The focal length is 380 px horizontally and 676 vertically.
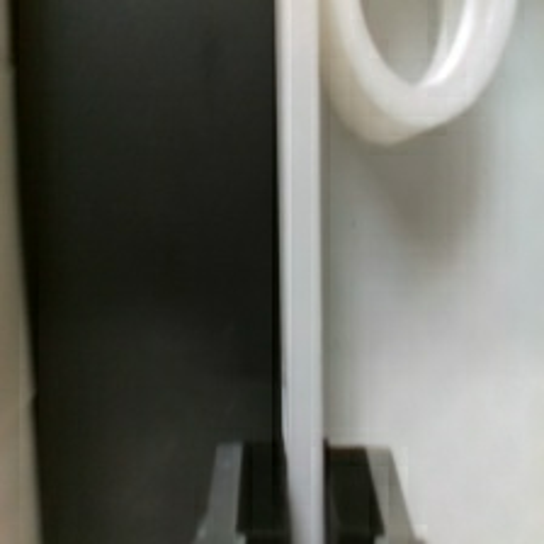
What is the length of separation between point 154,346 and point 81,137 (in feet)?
0.120

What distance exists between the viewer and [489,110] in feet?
0.359

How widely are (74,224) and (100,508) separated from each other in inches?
1.78

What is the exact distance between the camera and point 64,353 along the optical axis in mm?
105

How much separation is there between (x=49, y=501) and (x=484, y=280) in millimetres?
129

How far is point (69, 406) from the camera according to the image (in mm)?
106

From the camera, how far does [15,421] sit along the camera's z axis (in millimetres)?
102

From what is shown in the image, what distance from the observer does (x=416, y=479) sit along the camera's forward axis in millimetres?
117

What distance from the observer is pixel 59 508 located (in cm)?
10.8

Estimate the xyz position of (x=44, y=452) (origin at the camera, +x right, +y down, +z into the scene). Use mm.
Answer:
(-64, 29, 107)

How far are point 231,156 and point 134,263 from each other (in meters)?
0.031

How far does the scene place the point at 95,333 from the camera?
105 mm

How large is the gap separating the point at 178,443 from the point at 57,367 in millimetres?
35

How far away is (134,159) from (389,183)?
71mm

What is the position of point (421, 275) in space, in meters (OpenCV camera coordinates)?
(0.043, 0.001, 0.113)

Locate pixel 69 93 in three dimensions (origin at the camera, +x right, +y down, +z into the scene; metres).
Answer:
(-0.054, -0.026, 0.102)

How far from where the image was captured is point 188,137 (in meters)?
0.103

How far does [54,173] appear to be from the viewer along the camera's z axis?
0.103 m
